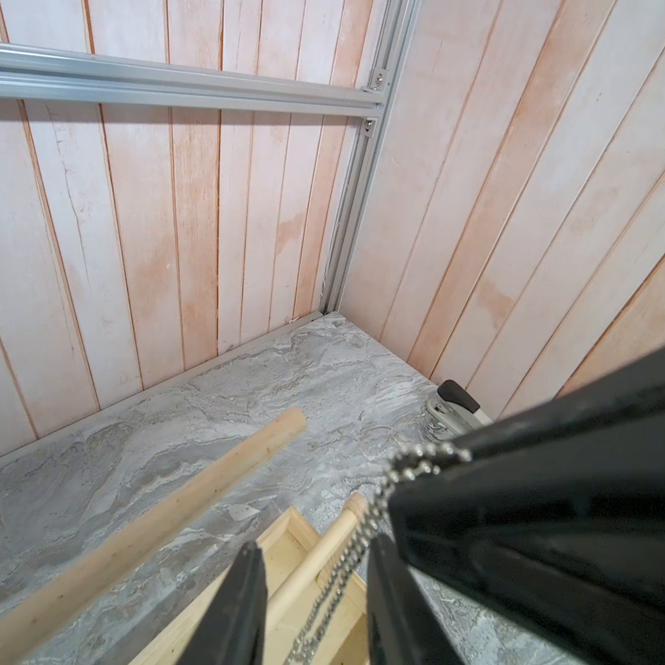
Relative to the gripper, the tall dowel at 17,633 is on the left.
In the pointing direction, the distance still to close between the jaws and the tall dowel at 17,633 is 1.8 cm.
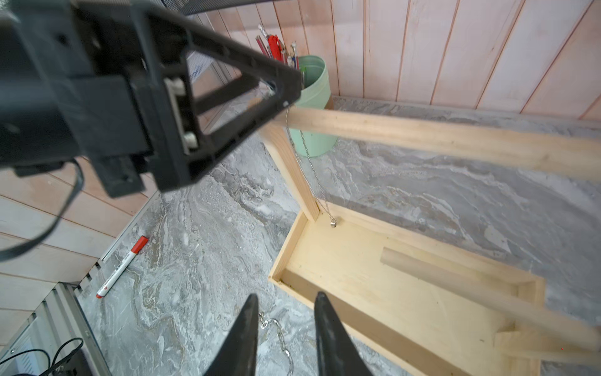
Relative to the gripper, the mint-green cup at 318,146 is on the right.
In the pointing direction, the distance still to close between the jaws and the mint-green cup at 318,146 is 37.8 cm.
